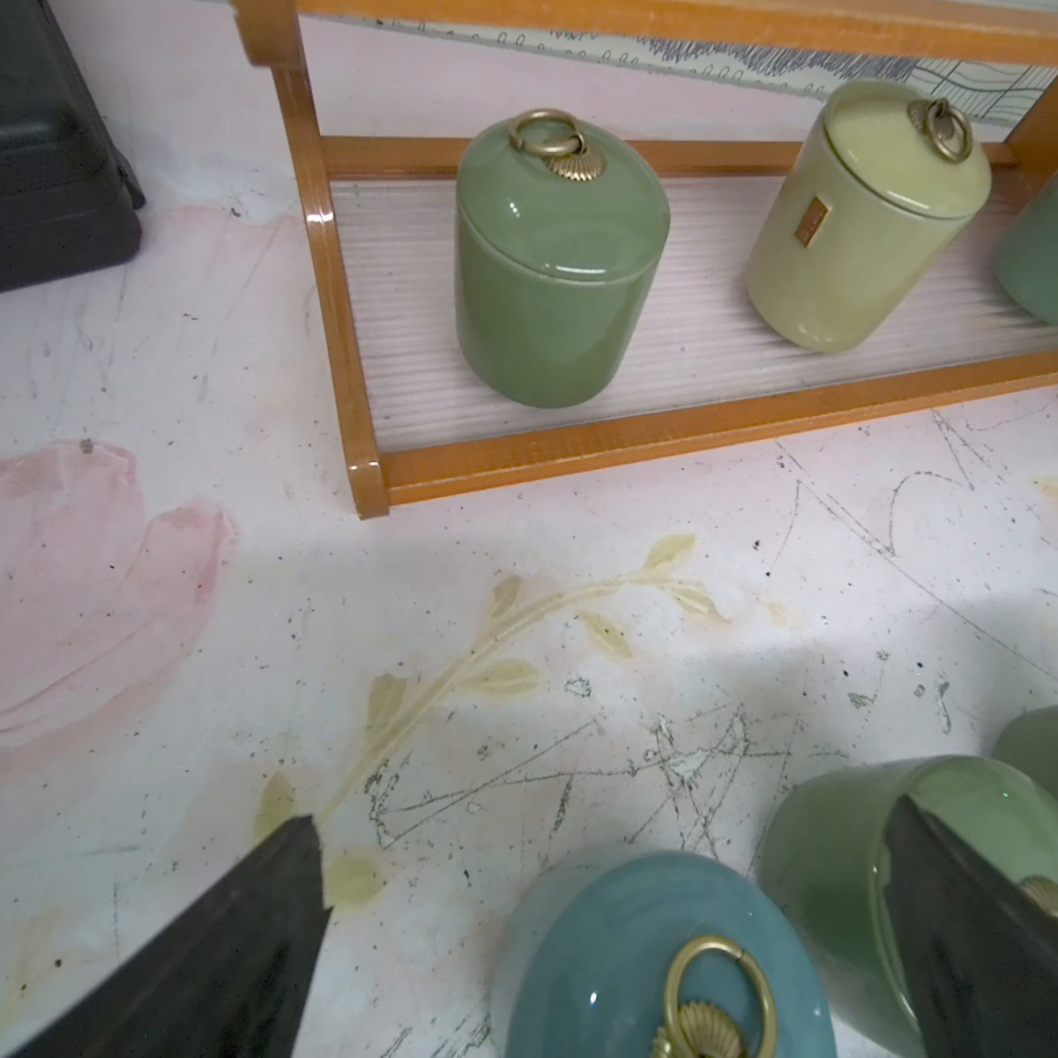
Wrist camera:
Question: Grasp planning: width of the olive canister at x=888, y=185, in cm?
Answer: Something like 7.4 centimeters.

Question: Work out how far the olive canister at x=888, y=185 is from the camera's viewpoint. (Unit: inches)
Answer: Depth: 9.3 inches.

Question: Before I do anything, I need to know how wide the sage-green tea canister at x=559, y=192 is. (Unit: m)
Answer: It's about 0.070 meters across.

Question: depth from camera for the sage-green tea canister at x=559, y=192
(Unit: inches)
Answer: Its depth is about 7.5 inches.

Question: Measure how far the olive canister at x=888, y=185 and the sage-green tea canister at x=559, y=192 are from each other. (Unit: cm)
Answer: Straight line: 13.8 centimeters.

